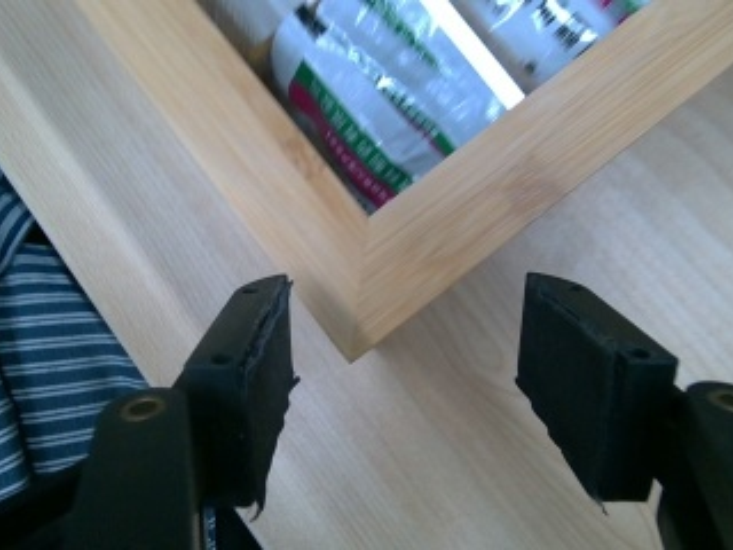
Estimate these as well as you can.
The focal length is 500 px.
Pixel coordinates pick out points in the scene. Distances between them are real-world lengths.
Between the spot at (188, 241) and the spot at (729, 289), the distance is 0.22 m.
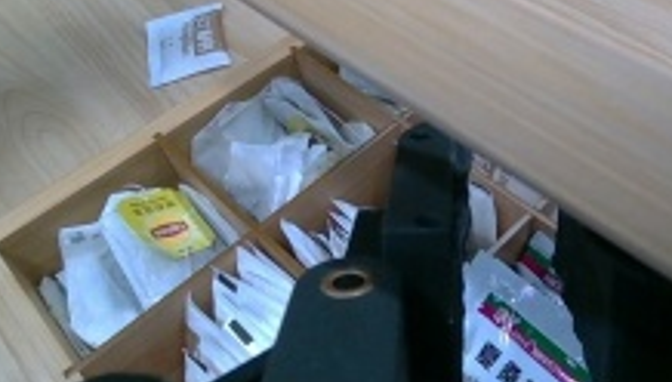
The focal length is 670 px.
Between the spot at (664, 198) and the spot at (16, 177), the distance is 0.39 m.
